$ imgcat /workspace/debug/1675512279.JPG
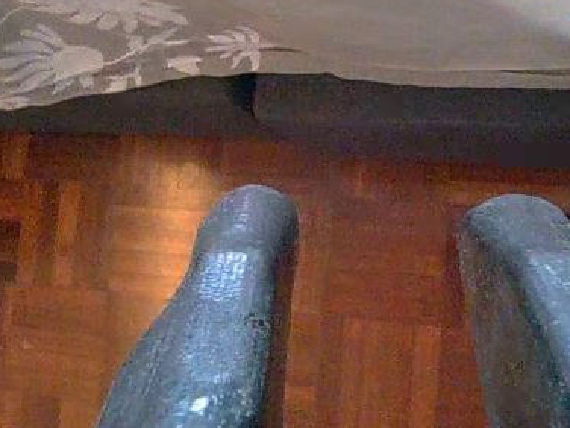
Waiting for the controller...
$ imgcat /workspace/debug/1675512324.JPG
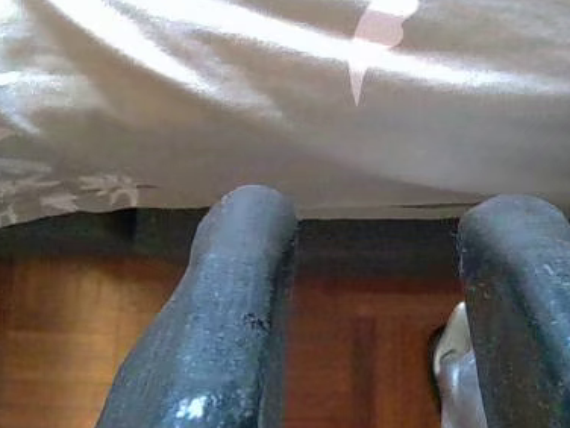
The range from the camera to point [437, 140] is 294mm.
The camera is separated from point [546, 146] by 293mm.
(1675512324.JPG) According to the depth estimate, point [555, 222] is 82mm from the camera.
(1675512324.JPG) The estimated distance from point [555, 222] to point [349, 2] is 199mm.
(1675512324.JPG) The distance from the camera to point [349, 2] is 258mm.
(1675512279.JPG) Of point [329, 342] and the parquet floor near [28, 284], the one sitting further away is the parquet floor near [28, 284].
